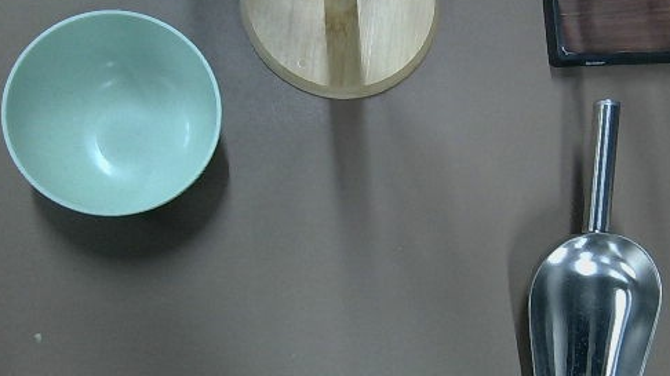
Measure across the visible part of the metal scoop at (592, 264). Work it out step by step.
Actual size ≈ 8.3 cm
Opposite edges: (549, 254), (660, 282)
Apparent size = √((660 - 549)² + (282 - 254)²) = 114 px
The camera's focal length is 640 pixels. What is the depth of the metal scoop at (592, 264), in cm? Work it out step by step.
Distance = focal length × actual size / apparent size = 640 × 8.3 / 114 = 46.6 cm
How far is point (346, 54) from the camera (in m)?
0.47
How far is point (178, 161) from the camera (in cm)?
44.7
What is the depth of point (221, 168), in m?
0.47
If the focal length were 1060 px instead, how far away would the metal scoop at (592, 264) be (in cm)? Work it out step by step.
Distance = focal length × actual size / apparent size = 1060 × 8.3 / 114 = 77.2 cm
